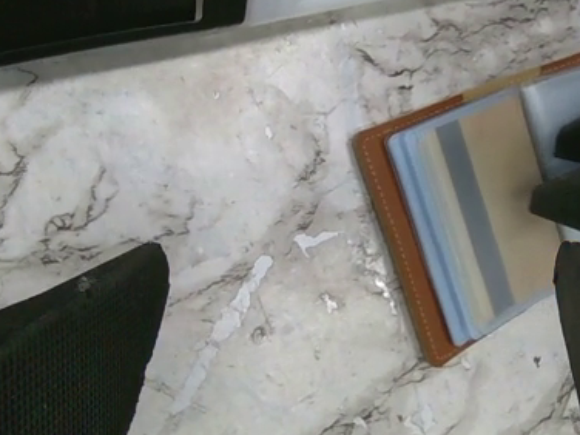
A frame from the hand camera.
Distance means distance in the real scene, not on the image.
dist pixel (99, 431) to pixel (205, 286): 5.0 inches
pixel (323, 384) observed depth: 10.5 inches
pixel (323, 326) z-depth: 10.4 inches
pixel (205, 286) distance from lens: 9.8 inches
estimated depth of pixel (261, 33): 9.9 inches
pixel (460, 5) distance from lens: 11.2 inches
